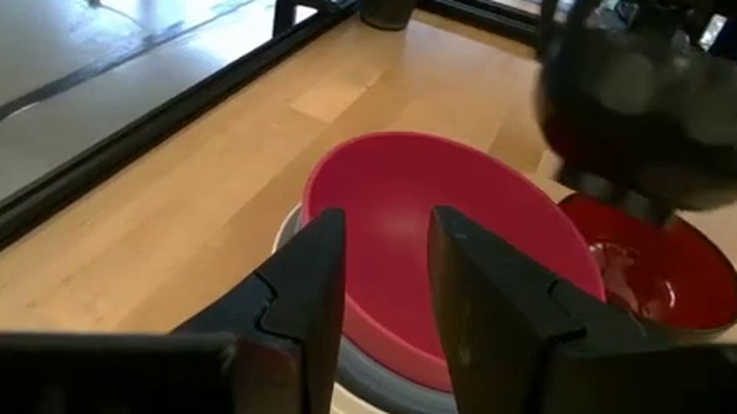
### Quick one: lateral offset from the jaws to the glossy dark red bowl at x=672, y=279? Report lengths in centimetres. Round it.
21 to the right

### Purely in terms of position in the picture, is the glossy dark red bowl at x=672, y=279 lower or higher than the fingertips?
lower

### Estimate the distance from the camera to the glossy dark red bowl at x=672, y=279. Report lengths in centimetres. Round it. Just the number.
35

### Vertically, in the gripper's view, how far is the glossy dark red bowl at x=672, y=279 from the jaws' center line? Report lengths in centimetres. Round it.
15 down

